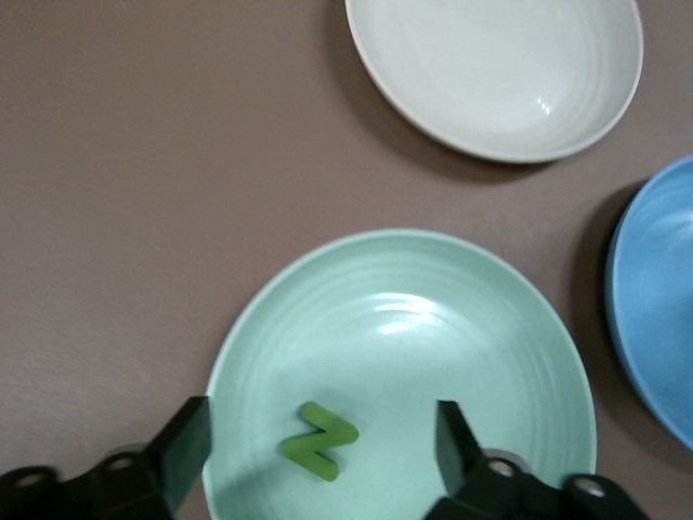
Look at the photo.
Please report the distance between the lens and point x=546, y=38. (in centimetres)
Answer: That's 28.6cm.
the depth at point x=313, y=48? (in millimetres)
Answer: About 262mm.
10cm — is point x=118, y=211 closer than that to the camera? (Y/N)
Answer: N
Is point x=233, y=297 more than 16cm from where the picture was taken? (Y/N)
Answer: Y
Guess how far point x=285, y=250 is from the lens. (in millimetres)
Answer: 235mm or so.
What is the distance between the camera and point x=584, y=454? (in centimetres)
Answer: The depth is 21.4cm.
